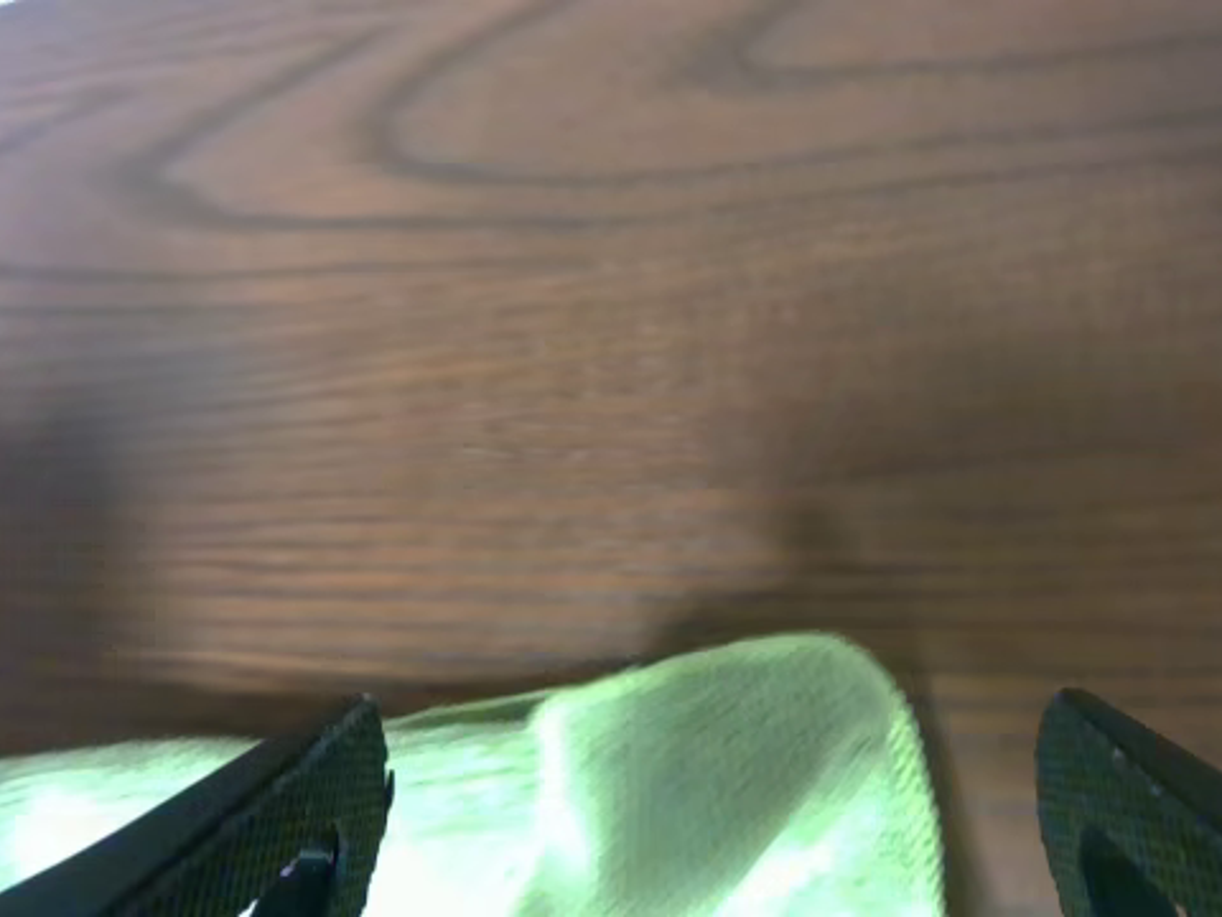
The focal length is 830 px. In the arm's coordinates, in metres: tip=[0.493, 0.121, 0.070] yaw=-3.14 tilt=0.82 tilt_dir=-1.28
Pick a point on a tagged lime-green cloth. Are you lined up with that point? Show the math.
Tagged lime-green cloth: pixel (698, 785)
Spot straight below the gripper: (804, 759)
Gap right in the picture ≈ -0.021 m
Gap up in the picture ≈ -0.005 m
Picture right, in the arm's axes = (cos(yaw), sin(yaw)) = (cos(-3.14), sin(-3.14)) = (-1.000, -0.002)
Picture up, in the arm's axes = (-sin(yaw), cos(yaw)) = (0.002, -1.000)
Move = gap right × picture right + gap up × picture up = -0.021 × (-1.000, -0.002) + (-0.005) × (0.002, -1.000) = (0.021, 0.005) m
Target = tip + move = (0.493, 0.121) + (0.021, 0.005) = (0.514, 0.126) m
Length of the move = √(0.021² + 0.005²) = 0.022 m
Lined up (within 0.02 m)? 0.022 ≥ 0.02, so no
